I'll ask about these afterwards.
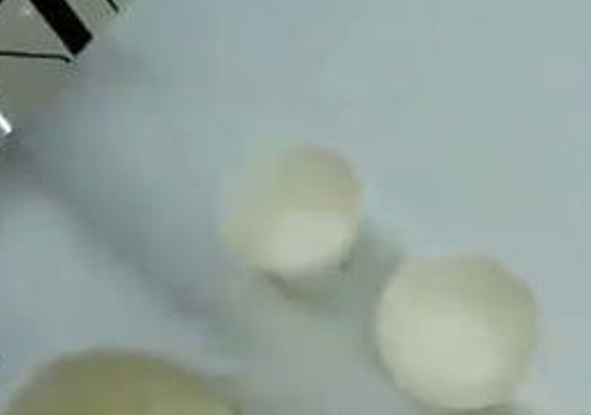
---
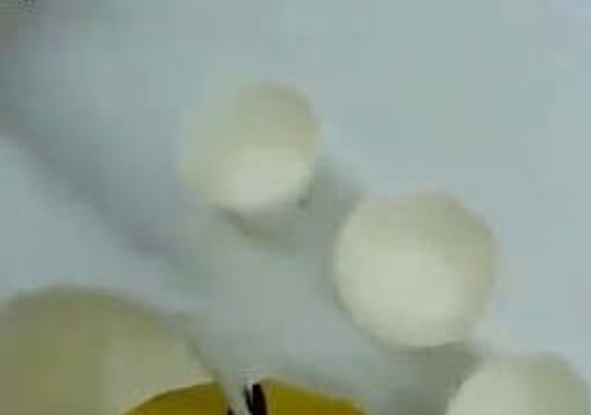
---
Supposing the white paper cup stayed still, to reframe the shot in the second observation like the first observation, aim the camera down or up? up
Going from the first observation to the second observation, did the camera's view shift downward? yes
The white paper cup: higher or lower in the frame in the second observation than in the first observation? higher
